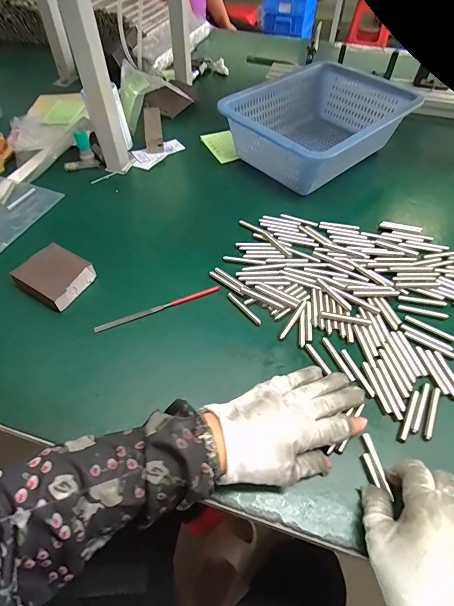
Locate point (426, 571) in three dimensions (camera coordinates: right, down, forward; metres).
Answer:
(0.132, 0.178, 0.231)

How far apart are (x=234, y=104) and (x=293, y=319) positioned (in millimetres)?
408

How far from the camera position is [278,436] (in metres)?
0.295

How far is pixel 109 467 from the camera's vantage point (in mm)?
263

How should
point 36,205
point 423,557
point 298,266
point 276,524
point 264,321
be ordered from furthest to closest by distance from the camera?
point 36,205
point 298,266
point 264,321
point 276,524
point 423,557

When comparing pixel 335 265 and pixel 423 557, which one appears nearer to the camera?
pixel 423 557

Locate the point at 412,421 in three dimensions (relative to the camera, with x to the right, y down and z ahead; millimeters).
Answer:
(183, 117, 344)

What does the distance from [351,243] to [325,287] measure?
0.103 meters

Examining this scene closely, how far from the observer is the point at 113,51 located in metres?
0.818

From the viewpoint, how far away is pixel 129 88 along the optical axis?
2.297ft

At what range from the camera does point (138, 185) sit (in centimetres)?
61.7

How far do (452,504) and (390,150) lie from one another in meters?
0.652

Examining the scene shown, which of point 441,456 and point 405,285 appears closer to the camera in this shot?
point 441,456

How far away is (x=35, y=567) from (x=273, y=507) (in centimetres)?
18.8

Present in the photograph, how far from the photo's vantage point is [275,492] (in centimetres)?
31.3

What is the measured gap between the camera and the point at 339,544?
0.939 ft

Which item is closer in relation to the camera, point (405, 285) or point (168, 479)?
point (168, 479)

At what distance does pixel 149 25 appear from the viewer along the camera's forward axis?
981 millimetres

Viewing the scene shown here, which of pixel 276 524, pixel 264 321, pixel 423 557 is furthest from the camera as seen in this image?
pixel 264 321

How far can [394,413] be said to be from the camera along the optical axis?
0.350 metres

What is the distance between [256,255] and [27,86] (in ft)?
3.987

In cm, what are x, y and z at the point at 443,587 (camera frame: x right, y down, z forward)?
(14.0, 18.4, 22.5)

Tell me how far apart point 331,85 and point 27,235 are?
0.638 metres
